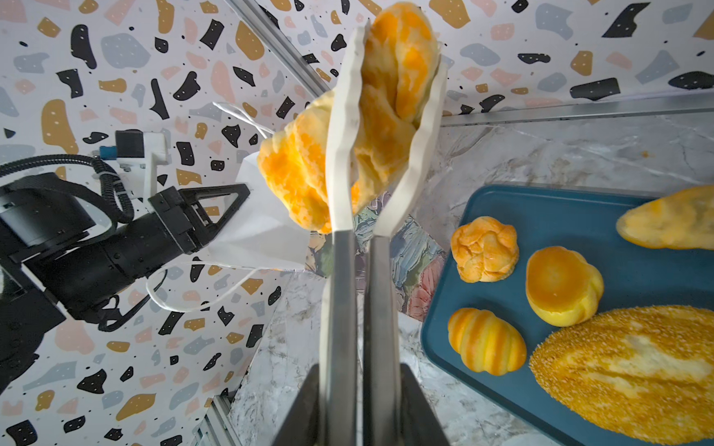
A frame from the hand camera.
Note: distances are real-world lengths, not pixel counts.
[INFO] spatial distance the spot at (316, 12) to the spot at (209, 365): 736 mm
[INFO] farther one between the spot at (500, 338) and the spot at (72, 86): the spot at (72, 86)
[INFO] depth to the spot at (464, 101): 541 mm
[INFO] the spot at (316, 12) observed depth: 506 mm
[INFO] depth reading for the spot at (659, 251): 295 mm
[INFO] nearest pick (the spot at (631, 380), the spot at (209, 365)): the spot at (631, 380)
